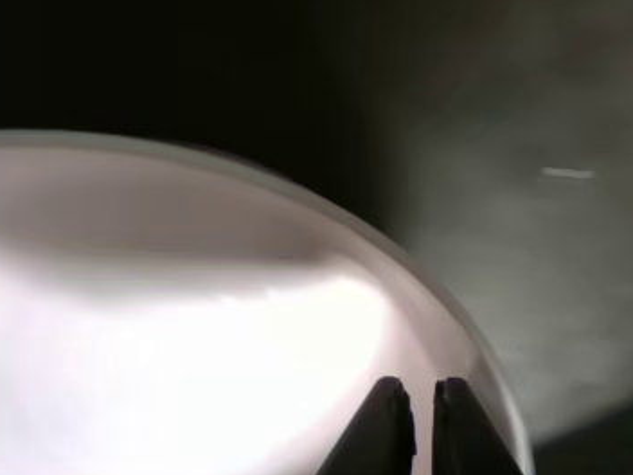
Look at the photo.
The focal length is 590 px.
Is the spot at x=54, y=328 less than 7 cm from the camera? Yes or no? Answer: No
Report the point-to-point distance between the spot at x=509, y=252 and the spot at x=373, y=38. Answer: 5.2 cm
Depth to the spot at x=373, y=38, please. Answer: 10.2 cm
Could you work out the distance between the spot at x=54, y=328 and the spot at x=630, y=29? Answer: 12.2 cm
